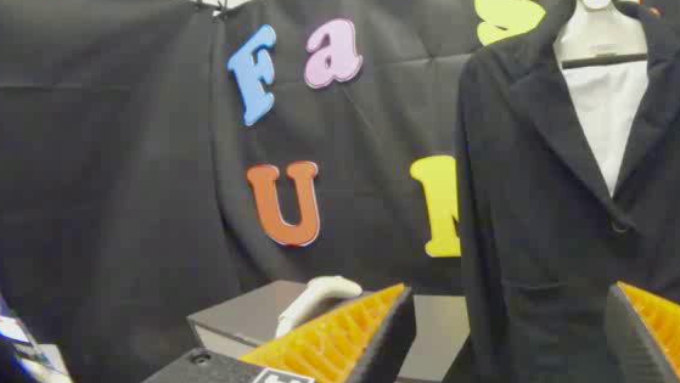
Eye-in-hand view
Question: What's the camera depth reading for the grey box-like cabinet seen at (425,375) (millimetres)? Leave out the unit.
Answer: 469

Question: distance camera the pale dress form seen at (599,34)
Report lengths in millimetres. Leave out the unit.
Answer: 405

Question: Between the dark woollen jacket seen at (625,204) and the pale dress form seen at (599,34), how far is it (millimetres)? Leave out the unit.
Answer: 279

